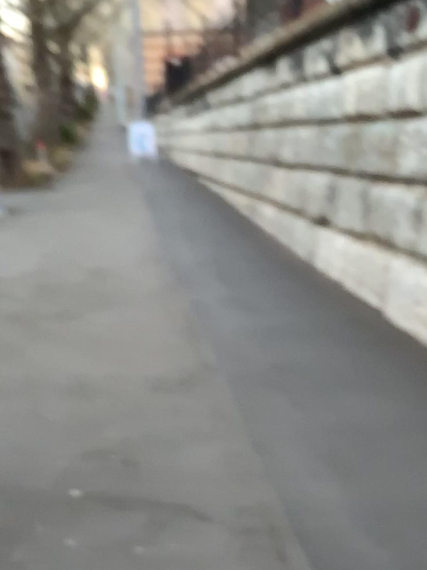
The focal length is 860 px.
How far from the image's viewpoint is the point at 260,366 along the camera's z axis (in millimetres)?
4748

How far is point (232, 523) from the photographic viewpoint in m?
3.04

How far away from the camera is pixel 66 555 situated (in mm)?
2857

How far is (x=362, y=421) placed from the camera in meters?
3.96

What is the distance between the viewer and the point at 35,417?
4.10m

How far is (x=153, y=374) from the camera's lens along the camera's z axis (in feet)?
15.2

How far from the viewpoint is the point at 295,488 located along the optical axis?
330 centimetres

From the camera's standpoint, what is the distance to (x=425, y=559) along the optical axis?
108 inches

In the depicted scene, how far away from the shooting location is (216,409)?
13.5 feet
